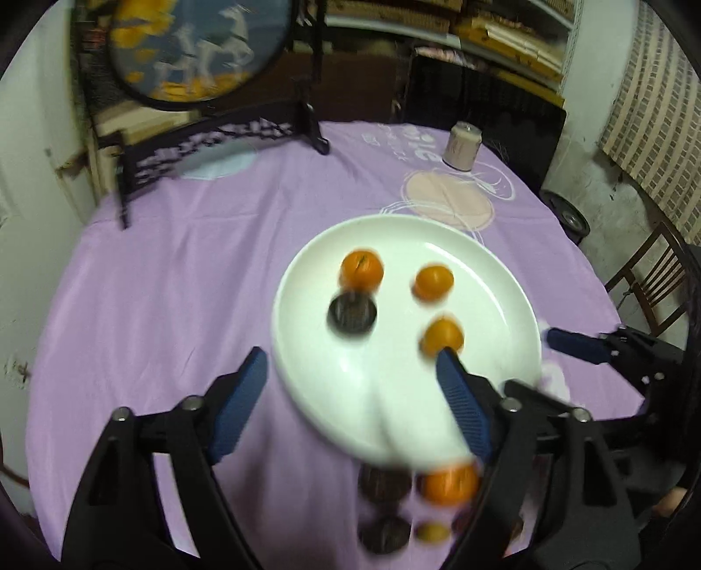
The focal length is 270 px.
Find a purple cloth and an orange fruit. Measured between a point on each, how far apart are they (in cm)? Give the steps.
Purple cloth: pixel (159, 307), depth: about 22.8 cm
Orange fruit: pixel (361, 268), depth: about 23.9 cm
Offset across the image: about 21.2 cm
Depth offset = 23.9 - 22.8 = 1.1 cm
Straight-line distance = sqrt(offset across the image^2 + depth offset^2) = sqrt(21.2^2 + 1.1^2) = 21.2 cm
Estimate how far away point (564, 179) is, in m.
1.149
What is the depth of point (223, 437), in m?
0.066
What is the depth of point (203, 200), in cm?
34.6
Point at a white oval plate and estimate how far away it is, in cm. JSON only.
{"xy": [371, 393], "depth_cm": 20.4}
